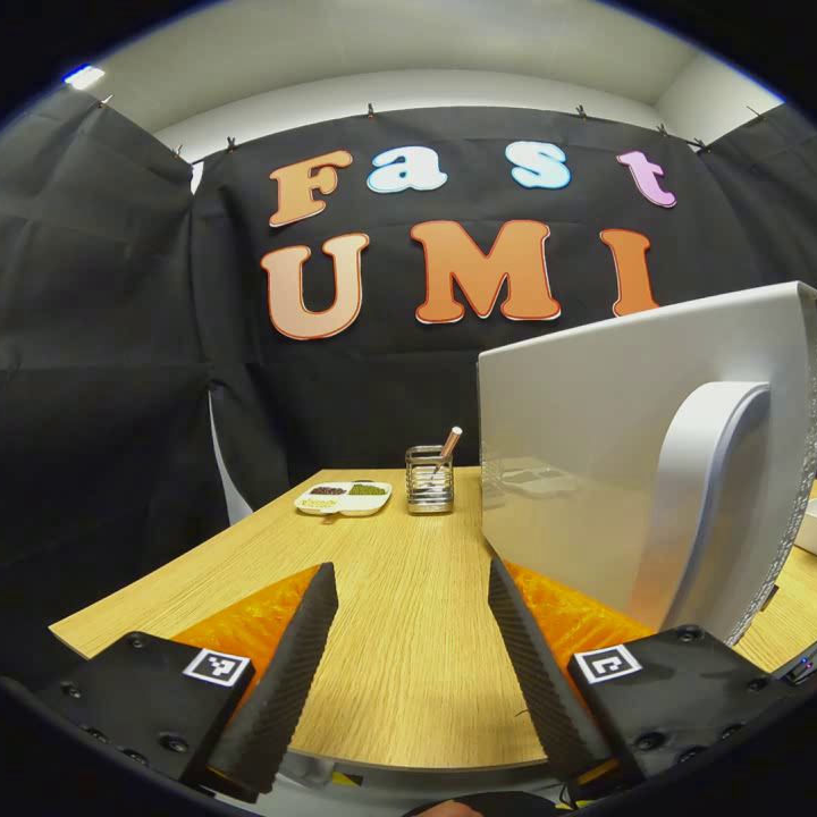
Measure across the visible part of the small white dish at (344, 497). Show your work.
Actual size ≈ 17.2 cm
Opposite edges: (296, 499), (389, 499)
Size in pixels = 389 - 296 = 93 px
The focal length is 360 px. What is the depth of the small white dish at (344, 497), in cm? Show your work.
Depth = focal length * actual size / size in pixels = 360 * 17.2 / 93 = 66.6 cm
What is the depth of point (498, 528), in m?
0.386
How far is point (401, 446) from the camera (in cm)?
93.5
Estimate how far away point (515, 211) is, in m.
0.806
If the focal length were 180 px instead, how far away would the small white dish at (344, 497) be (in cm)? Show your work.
Depth = focal length * actual size / size in pixels = 180 * 17.2 / 93 = 33.3 cm
